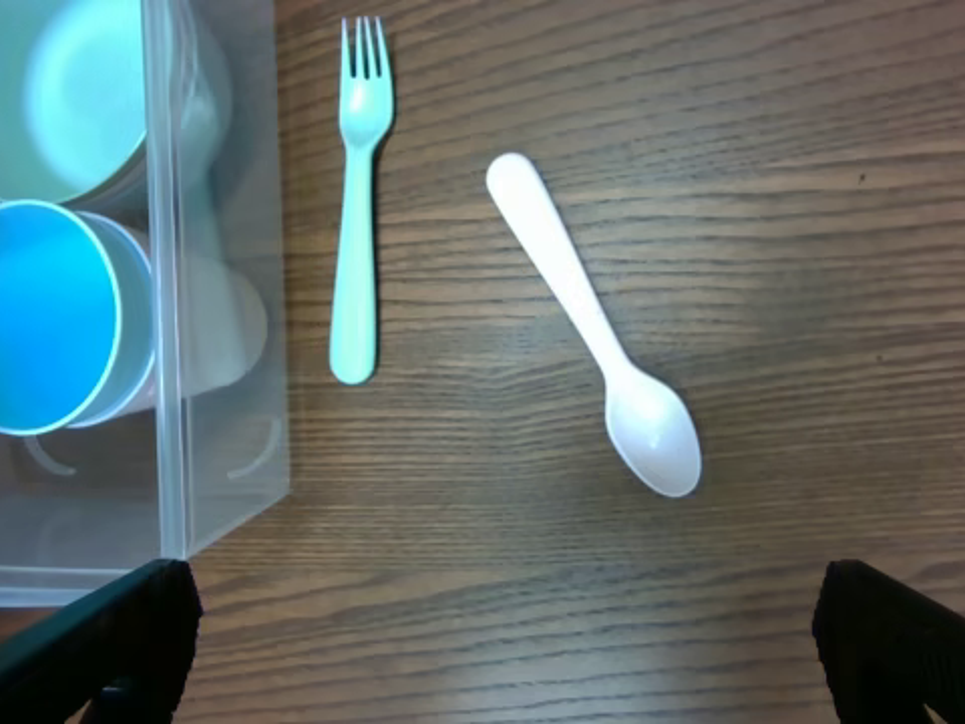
Question: How far would my fingertips travel in a straight line to get to the container located at (71, 503), in meters? Round it.
Answer: 0.32 metres.

Question: Left of the end effector or right of it, where's the white spoon located at (648, 419)?
Answer: Right.

Question: How far is it, along the gripper's heading, from the fingertips to the white spoon located at (648, 419), in meters? Round it.
Answer: 0.16 metres.

